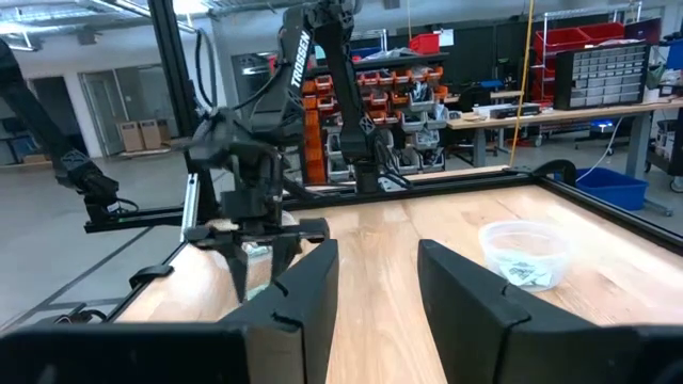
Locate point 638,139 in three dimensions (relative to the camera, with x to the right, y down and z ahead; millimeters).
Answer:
(2157, -396, 2488)

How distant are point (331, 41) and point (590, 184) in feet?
8.379

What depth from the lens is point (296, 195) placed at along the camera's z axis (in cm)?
74.0

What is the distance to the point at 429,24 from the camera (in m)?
3.793

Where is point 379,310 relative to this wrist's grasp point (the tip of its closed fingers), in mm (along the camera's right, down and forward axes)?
(31, 115, 283)

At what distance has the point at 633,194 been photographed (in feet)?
7.344

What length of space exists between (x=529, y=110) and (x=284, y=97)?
2205 millimetres

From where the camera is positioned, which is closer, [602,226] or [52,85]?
[602,226]

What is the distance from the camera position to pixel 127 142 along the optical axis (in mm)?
4922

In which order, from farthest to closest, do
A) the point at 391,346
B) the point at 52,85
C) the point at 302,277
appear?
1. the point at 52,85
2. the point at 391,346
3. the point at 302,277

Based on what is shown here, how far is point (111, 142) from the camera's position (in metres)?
4.938

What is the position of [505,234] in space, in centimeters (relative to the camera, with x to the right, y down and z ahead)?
(21.0, 5.3, 44.3)

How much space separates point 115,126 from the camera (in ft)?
16.058

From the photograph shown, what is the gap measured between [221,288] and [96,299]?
2288mm

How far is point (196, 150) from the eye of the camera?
0.401 metres

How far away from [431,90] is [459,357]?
7.212ft

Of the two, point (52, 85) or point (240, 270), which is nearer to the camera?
point (240, 270)

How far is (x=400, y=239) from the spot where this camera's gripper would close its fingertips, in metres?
0.456

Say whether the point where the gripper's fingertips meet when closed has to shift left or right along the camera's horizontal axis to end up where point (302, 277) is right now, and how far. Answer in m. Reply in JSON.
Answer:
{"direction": "left", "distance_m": 0.020}

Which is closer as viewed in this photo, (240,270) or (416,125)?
(240,270)

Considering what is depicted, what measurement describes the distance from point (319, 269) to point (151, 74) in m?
5.648

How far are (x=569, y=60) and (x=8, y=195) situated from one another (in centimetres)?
692.7

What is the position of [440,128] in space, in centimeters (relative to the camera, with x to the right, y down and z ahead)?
(62.7, -41.8, 221.9)

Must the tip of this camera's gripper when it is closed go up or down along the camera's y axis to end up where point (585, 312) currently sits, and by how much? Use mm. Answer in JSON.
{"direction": "down", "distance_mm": 103}

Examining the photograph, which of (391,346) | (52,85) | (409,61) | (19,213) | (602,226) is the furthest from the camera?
(52,85)

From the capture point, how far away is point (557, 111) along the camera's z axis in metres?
2.237

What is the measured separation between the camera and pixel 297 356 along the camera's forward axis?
0.179ft
